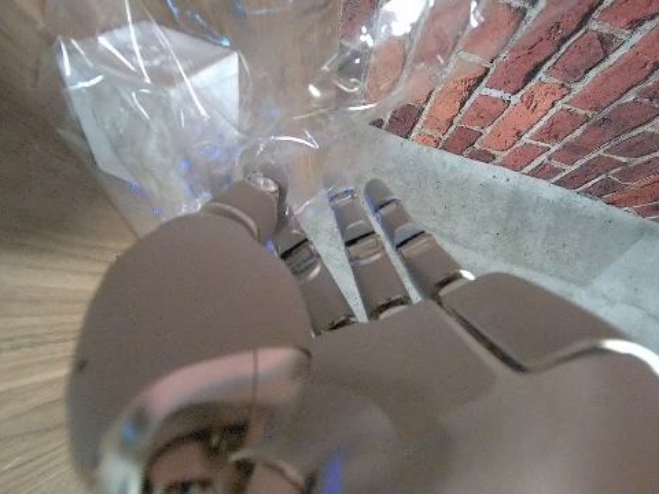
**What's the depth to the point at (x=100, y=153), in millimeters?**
141mm

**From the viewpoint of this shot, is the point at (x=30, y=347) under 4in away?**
nope

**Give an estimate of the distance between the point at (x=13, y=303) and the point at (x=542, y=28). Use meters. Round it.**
0.63m

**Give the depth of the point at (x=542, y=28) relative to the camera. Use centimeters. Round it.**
46cm

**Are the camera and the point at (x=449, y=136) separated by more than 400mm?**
yep

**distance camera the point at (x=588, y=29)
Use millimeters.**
443mm

